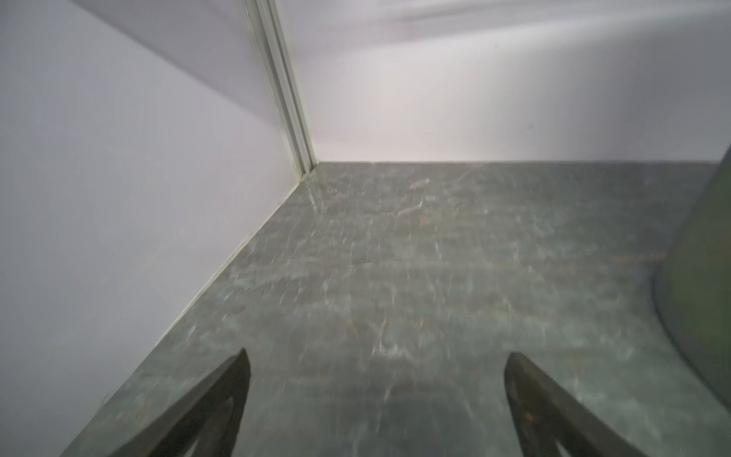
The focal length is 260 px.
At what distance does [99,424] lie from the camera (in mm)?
197

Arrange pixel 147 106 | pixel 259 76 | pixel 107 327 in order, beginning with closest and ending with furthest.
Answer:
pixel 107 327 → pixel 147 106 → pixel 259 76

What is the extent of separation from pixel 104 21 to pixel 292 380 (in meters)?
0.34

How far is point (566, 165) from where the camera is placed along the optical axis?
37.1cm

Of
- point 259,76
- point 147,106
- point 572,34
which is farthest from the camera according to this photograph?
point 259,76

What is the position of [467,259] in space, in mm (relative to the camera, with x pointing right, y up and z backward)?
(100, -33, -267)

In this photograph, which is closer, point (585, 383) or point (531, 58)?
point (585, 383)

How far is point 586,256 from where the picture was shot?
0.25 meters

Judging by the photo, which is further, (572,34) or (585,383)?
(572,34)

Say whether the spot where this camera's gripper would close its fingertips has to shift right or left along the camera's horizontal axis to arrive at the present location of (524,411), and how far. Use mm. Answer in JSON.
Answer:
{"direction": "right", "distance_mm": 50}

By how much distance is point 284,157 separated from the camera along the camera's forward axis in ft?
1.59

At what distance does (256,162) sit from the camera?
16.42 inches

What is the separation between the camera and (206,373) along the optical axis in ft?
0.70

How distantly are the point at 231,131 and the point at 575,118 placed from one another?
496 mm

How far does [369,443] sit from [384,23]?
45.7 centimetres

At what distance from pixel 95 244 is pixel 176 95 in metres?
0.17

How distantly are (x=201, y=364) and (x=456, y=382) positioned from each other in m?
0.21

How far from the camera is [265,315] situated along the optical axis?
0.25m

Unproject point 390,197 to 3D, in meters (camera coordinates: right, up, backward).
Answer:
(0.029, 0.037, -0.377)

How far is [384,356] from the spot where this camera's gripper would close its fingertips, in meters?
0.12

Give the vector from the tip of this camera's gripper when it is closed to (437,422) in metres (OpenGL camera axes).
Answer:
(0.044, -0.069, -0.073)

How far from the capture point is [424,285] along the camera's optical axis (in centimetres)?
25.0

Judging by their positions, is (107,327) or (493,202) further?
(493,202)

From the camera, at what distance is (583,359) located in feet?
0.60

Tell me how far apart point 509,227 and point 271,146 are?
0.39m

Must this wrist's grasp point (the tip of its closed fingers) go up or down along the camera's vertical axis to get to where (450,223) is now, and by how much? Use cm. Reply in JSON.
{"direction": "up", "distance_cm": 5.2}

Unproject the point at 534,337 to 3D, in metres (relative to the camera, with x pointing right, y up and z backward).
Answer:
(0.127, -0.081, -0.199)
